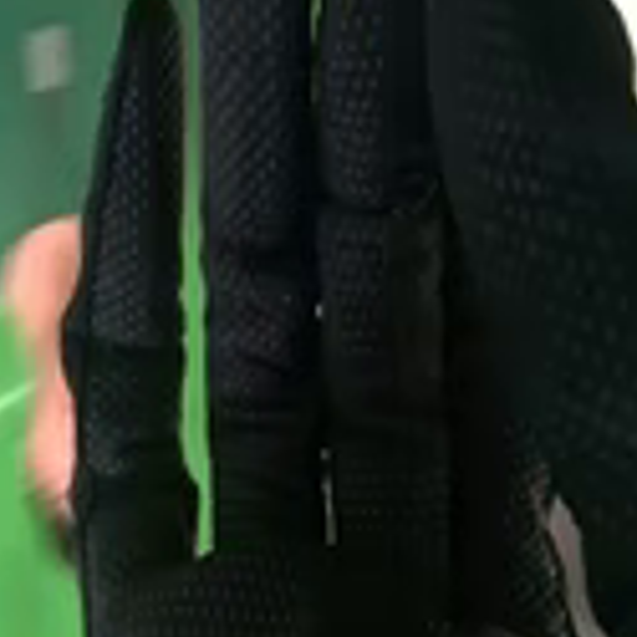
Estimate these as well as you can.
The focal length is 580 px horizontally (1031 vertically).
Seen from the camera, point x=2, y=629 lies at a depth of 130.1 centimeters.
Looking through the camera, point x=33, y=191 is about 75.9 centimeters away.
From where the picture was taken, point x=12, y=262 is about 76.7 centimeters away.
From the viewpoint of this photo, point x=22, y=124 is 73.4 centimeters away.
